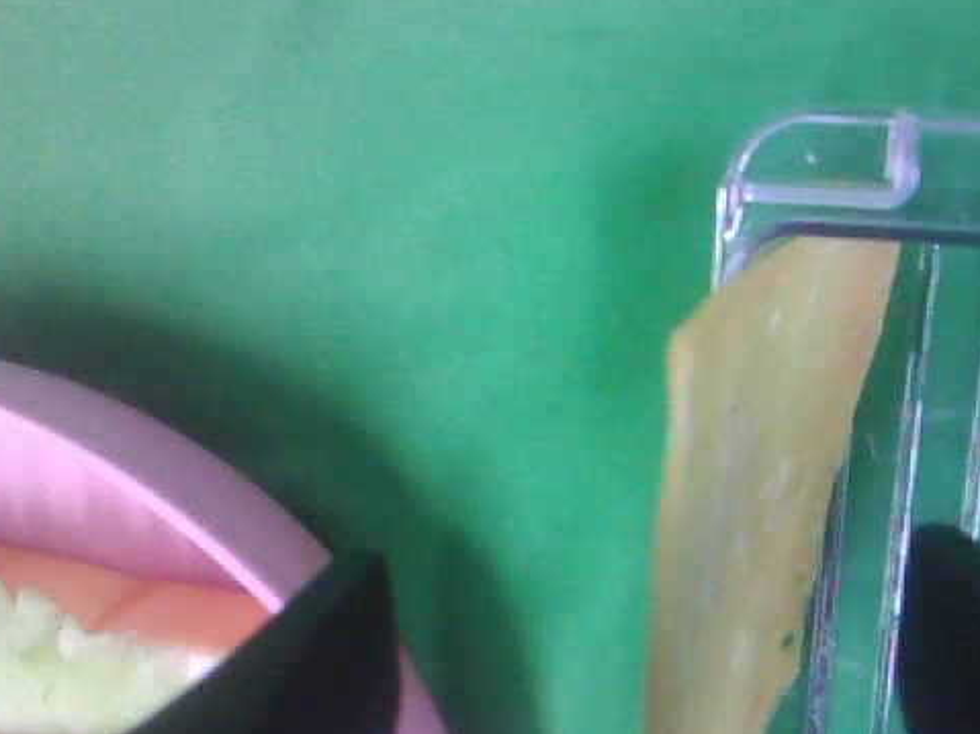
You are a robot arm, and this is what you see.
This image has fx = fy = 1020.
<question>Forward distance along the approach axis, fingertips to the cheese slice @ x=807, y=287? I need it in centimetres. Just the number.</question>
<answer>2.3</answer>
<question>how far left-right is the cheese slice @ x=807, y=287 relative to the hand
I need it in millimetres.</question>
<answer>23 right</answer>
